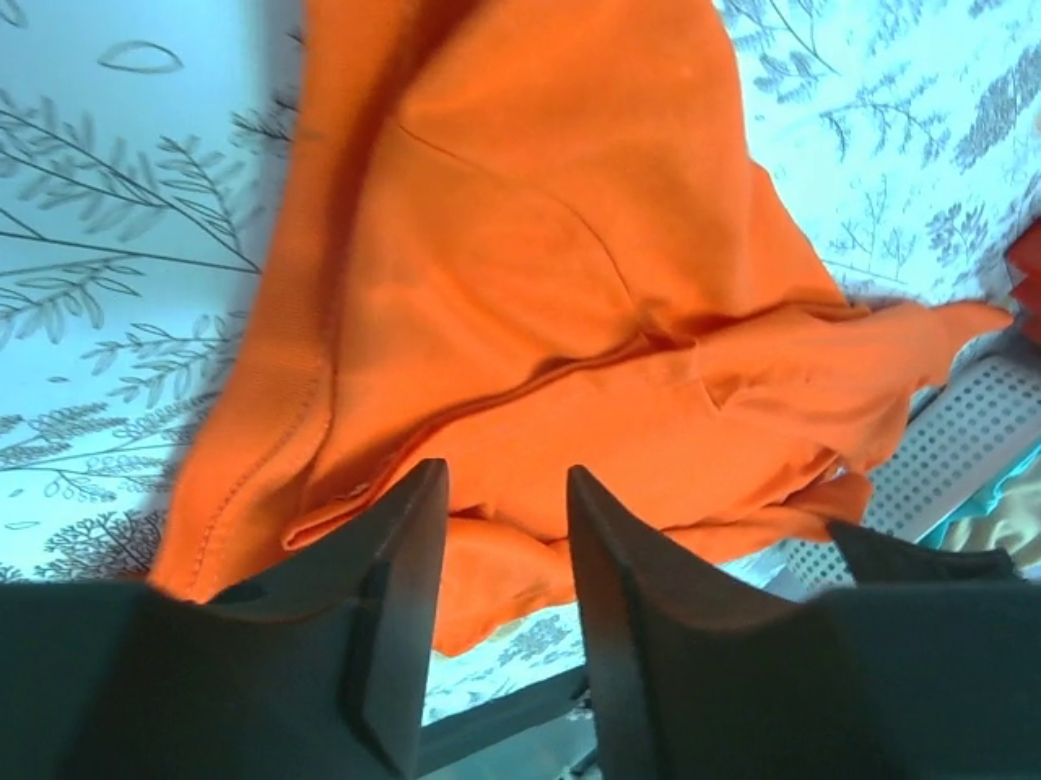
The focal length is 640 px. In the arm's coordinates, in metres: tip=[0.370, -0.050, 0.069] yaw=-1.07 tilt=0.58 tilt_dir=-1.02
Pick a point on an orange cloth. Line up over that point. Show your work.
Orange cloth: pixel (540, 268)
Spot straight below the gripper: (422, 369)
Error right in the picture ≈ 0.039 m
Error up in the picture ≈ 0.015 m
Picture right, in the arm's axes = (cos(yaw), sin(yaw)) = (cos(-1.07), sin(-1.07)) = (0.480, -0.877)
Picture up, in the arm's axes = (-sin(yaw), cos(yaw)) = (0.877, 0.480)
Move = error right × picture right + error up × picture up = 0.039 × (0.480, -0.877) + 0.015 × (0.877, 0.480) = (0.032, -0.027) m
Target = tip + move = (0.370, -0.050) + (0.032, -0.027) = (0.402, -0.077) m
Distance to move = √(0.032² + (-0.027)²) = 0.042 m
Lined up before the move (within 0.02 m)? 0.042 ≥ 0.02, so no
